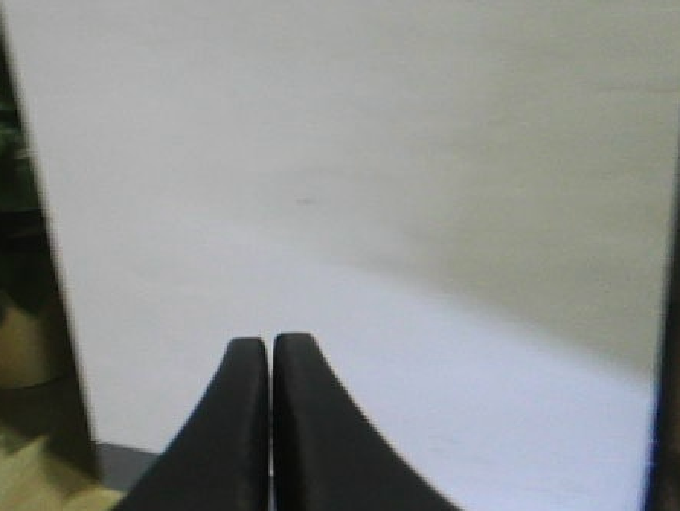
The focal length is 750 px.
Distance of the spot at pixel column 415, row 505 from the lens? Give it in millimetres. Around 76 millimetres.
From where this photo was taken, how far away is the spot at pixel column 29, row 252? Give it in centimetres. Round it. Roughly 149 centimetres.
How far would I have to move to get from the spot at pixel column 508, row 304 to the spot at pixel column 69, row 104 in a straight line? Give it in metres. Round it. It's about 0.68 metres.
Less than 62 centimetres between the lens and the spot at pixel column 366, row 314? no
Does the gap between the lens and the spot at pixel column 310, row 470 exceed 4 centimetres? yes
